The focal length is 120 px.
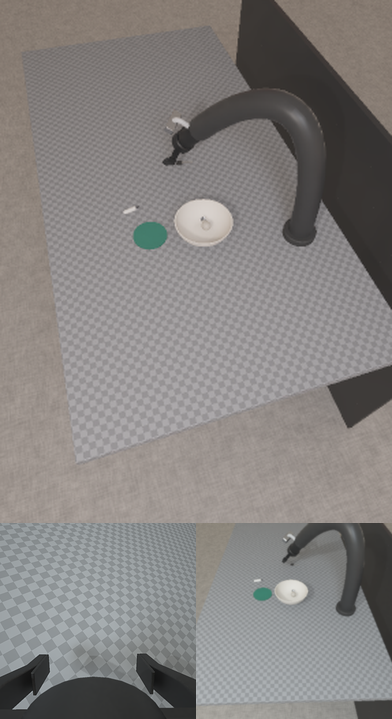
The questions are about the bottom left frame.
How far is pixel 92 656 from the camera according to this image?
0.168 meters

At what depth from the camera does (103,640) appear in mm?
182

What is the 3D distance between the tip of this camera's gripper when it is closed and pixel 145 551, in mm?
323

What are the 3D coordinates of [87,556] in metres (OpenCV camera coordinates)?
(-0.023, -0.133, 0.257)

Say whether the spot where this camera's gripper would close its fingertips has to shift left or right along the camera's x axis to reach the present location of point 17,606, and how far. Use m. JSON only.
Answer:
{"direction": "left", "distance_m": 0.108}

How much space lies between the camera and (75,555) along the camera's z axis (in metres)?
0.250

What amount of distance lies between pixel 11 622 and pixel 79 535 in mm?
242

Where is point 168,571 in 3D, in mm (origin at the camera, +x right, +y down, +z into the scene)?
(170, -119, 309)

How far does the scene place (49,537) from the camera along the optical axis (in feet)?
0.833

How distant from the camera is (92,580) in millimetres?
230

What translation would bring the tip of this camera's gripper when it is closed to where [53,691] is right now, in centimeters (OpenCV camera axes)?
(-1.1, -1.5, -7.6)

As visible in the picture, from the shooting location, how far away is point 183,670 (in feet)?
0.642

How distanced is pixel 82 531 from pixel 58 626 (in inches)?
9.74

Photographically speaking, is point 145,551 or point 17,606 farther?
point 145,551

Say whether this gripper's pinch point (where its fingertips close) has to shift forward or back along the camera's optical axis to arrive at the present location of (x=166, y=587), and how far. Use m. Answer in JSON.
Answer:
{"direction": "forward", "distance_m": 0.160}

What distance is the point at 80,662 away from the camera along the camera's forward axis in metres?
0.160

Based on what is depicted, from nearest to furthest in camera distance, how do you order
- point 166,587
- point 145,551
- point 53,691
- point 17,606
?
point 53,691
point 17,606
point 166,587
point 145,551

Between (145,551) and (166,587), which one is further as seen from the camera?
(145,551)

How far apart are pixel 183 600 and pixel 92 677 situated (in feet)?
0.973

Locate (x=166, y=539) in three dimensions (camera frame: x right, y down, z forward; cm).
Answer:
(20.4, -24.2, 38.3)

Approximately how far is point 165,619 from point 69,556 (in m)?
0.217

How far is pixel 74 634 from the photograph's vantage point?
175 millimetres

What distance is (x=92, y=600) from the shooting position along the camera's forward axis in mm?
209

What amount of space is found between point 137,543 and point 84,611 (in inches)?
10.34

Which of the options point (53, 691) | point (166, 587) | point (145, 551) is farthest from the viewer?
point (145, 551)

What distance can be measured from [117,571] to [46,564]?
13.8cm
